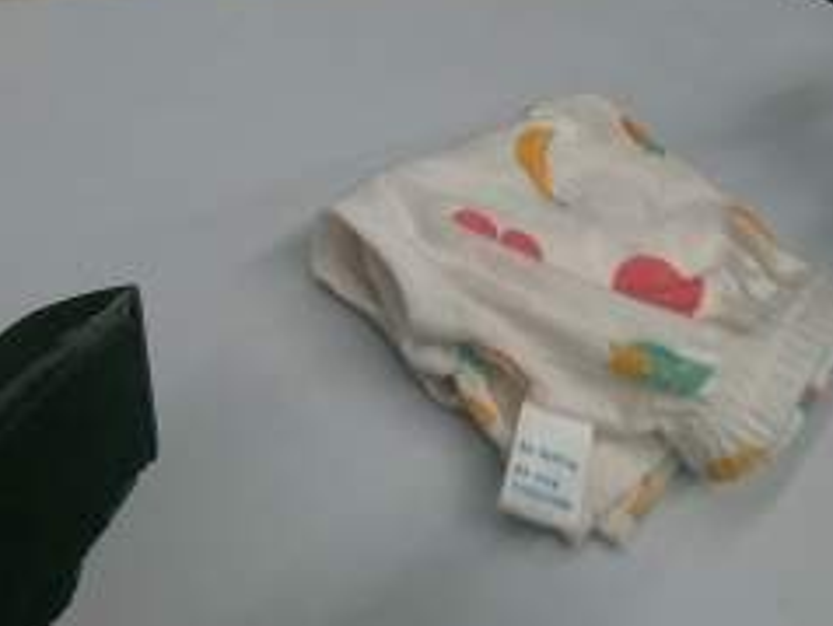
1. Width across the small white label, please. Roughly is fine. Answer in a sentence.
Side to side, the width of the small white label is about 2 cm.
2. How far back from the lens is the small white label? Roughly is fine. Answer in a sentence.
The range from the camera to the small white label is 19 cm.
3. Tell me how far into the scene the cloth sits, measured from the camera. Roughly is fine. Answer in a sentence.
The distance between the lens and the cloth is 21 cm.
